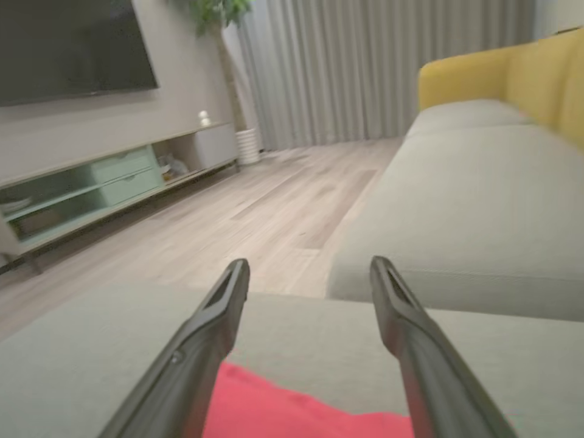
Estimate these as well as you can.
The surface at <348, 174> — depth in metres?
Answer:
2.25 m.
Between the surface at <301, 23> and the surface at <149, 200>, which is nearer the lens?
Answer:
The surface at <149, 200>.
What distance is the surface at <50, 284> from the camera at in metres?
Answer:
1.48 m.
